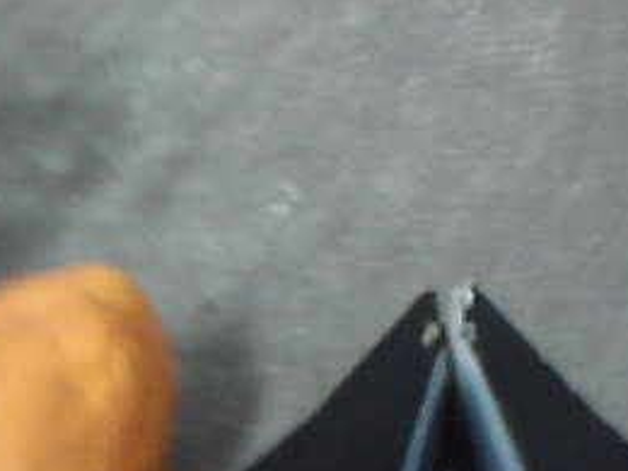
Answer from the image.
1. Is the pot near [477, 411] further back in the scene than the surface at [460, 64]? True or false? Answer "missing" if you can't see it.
missing
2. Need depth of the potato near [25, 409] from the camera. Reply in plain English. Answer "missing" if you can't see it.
Maybe 26.4 cm.
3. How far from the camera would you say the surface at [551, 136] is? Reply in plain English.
Roughly 37.4 cm from the viewpoint.
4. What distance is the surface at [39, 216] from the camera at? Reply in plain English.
Its depth is about 42.6 cm.
